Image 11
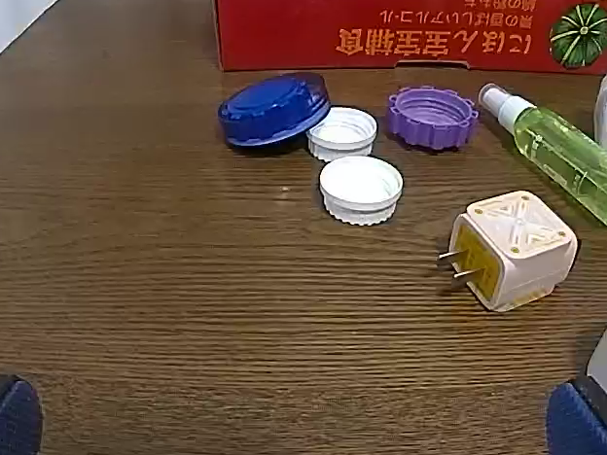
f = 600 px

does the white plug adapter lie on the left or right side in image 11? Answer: right
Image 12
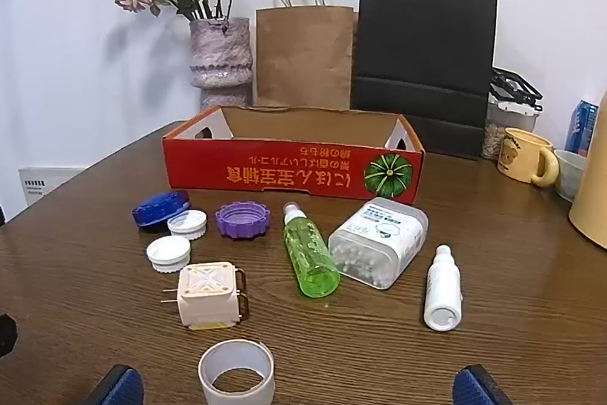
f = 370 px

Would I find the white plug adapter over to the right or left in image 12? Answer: left
